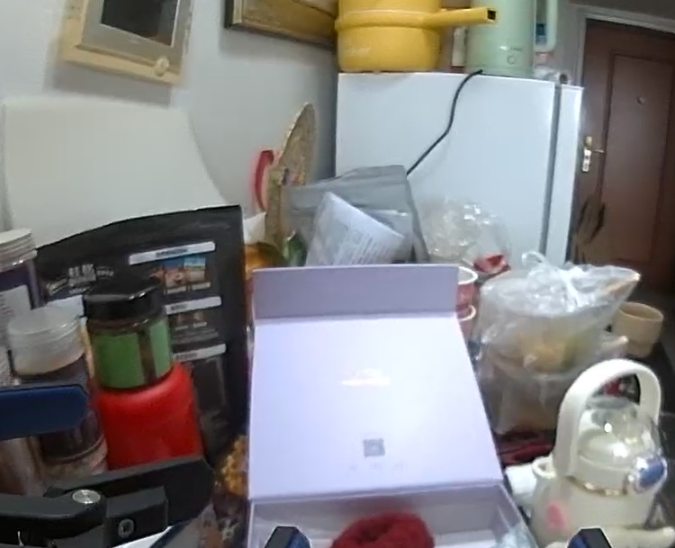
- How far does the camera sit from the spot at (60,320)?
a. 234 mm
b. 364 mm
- b.
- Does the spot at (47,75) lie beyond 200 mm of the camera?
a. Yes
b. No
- a.
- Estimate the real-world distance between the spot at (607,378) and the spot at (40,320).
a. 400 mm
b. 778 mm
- a.
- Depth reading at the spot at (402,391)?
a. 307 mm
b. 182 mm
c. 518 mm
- c.
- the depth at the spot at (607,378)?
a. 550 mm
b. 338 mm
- b.
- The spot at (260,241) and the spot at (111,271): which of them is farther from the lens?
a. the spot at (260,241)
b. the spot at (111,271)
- a.
